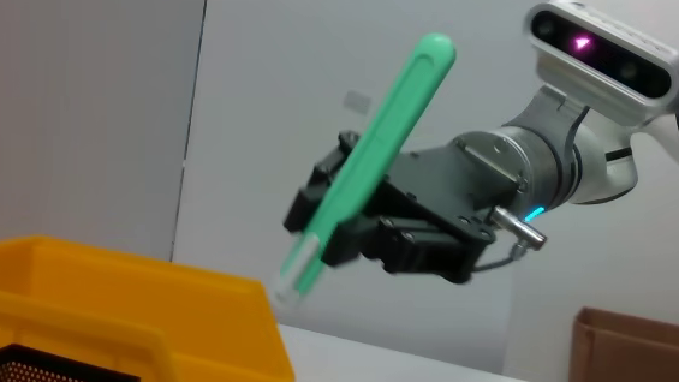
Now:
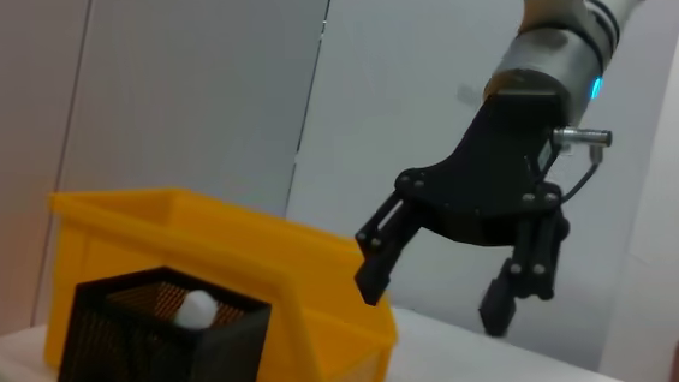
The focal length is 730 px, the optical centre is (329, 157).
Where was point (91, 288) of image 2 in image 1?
out of view
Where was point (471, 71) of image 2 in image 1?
[357, 79]
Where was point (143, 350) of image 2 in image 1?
out of view
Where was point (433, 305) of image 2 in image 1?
[336, 322]
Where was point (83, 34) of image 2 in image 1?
out of view
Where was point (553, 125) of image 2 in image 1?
moved
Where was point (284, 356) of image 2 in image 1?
out of view
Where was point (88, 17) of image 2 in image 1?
out of view
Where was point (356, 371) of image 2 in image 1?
out of view
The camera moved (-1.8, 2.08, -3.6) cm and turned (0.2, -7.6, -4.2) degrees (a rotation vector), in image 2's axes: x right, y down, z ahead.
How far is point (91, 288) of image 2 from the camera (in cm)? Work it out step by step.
Match in image 1: out of view, so can't triangulate
Depth ≈ 35.4 cm
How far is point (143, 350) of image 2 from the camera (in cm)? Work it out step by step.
Match in image 1: out of view, so can't triangulate
Depth ≈ 32.9 cm
